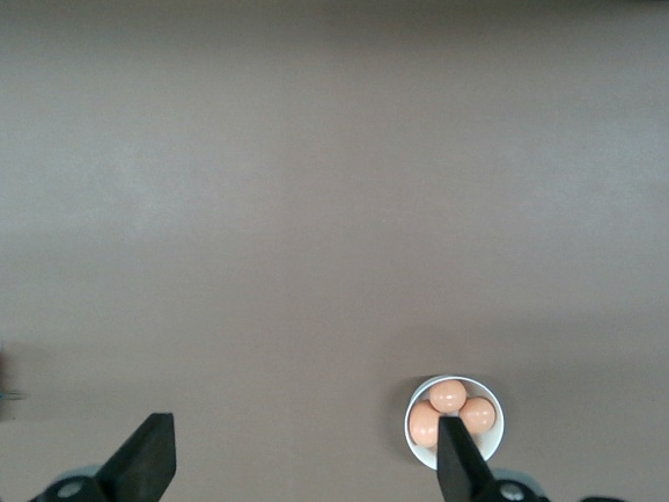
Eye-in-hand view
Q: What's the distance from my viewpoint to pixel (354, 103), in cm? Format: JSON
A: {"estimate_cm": 55.4}
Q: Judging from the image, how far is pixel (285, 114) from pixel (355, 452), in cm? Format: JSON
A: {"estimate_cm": 44.0}
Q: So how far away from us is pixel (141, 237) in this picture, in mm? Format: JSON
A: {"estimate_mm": 569}
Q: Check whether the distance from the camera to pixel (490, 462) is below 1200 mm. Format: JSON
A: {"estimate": true}
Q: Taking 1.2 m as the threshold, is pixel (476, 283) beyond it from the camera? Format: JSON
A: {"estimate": false}
